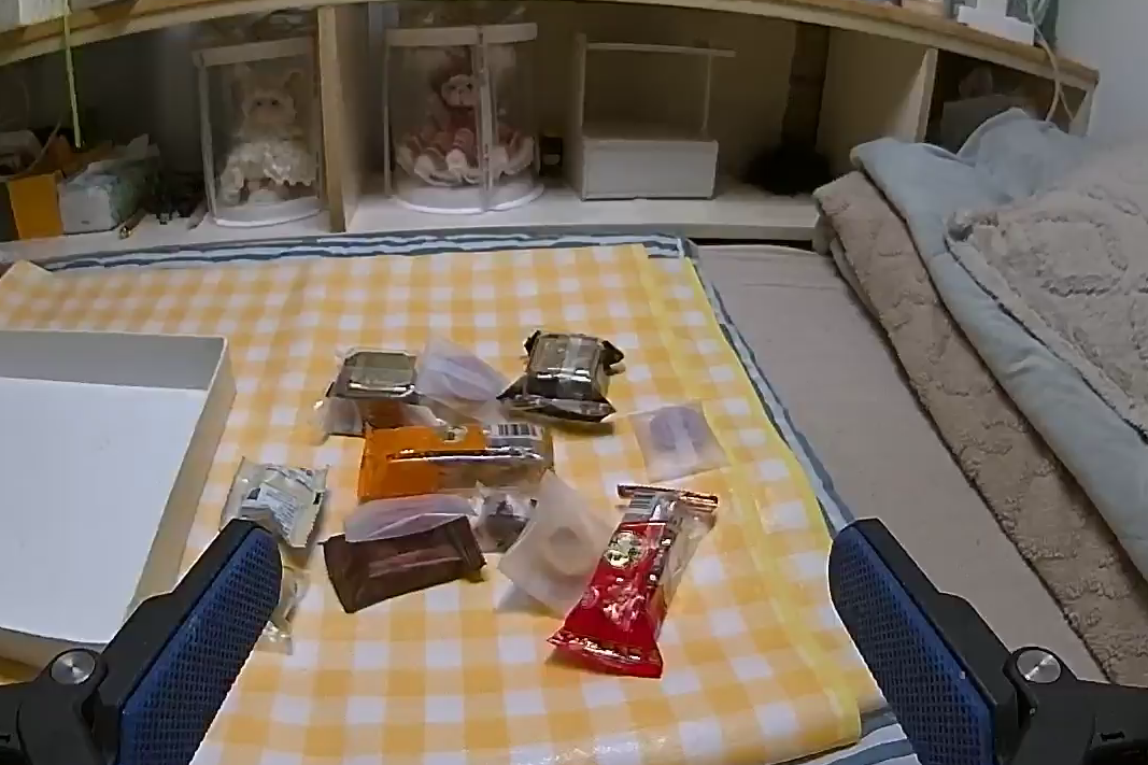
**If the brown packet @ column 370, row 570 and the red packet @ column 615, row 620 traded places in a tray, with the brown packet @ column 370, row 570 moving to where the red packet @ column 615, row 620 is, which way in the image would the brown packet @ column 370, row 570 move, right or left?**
Right.

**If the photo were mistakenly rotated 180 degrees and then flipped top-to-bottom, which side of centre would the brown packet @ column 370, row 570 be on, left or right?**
Right.

